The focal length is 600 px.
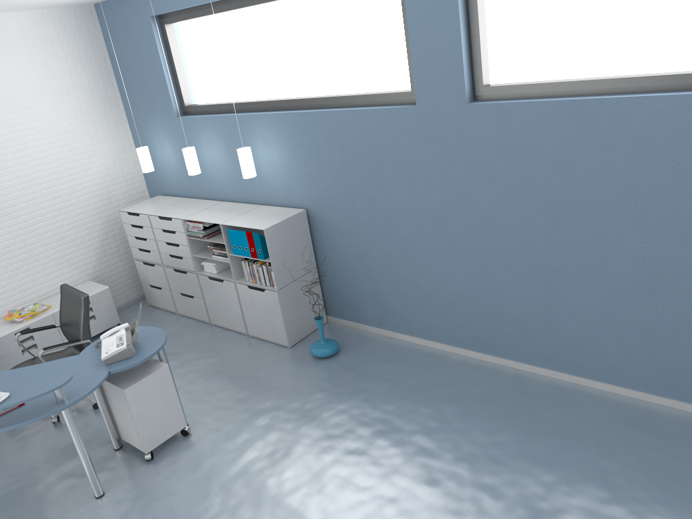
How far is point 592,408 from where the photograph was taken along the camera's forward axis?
4009 millimetres

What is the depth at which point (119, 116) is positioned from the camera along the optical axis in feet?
21.6

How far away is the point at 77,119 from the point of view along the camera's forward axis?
6237 mm

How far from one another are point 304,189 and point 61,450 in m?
2.83

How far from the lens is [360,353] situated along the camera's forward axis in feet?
16.9

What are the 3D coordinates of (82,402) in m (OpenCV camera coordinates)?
(-2.25, 1.22, 5.11)

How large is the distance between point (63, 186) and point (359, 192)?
10.9ft

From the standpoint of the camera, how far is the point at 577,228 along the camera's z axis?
3855 mm

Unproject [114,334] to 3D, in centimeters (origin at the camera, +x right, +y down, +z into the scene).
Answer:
(-167, 54, 431)

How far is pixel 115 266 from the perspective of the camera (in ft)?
22.2

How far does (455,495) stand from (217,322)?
3281 mm

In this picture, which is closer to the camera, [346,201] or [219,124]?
[346,201]

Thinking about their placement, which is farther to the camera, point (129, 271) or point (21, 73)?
point (129, 271)

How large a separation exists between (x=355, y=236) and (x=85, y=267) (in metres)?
3.23

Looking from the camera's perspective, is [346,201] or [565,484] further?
[346,201]

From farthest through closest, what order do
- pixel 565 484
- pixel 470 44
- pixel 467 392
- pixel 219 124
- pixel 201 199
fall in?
1. pixel 201 199
2. pixel 219 124
3. pixel 467 392
4. pixel 470 44
5. pixel 565 484

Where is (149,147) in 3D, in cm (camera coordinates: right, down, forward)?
(-216, -123, 660)

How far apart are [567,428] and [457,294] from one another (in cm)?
127

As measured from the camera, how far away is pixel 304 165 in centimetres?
519

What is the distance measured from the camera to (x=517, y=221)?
4.10 metres

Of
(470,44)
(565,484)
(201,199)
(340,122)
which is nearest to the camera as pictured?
(565,484)

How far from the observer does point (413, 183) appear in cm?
453

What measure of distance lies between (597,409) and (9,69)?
587 cm
